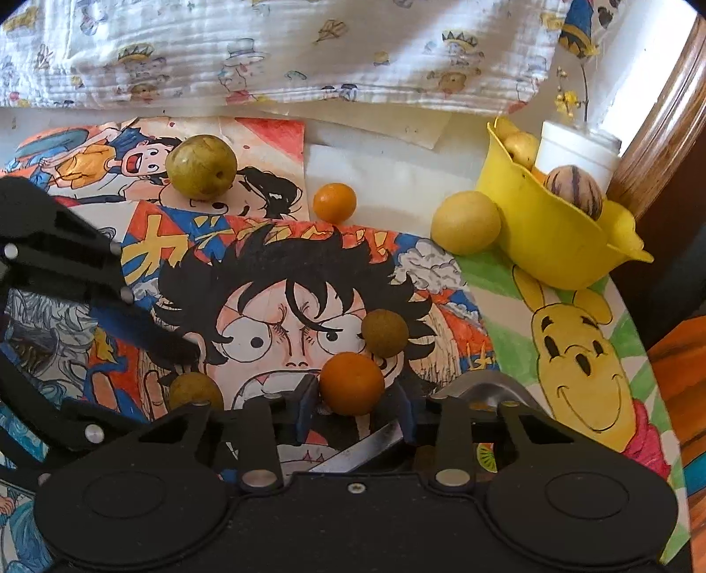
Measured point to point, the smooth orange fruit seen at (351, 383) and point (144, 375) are 110mm apart.
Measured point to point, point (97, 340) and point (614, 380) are 419mm apart.
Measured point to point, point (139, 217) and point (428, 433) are 228mm apart.
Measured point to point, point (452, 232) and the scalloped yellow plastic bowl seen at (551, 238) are 86mm apart.
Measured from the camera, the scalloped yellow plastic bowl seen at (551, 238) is 235mm away.
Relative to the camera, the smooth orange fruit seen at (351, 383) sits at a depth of 155mm.
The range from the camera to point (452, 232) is 260mm.
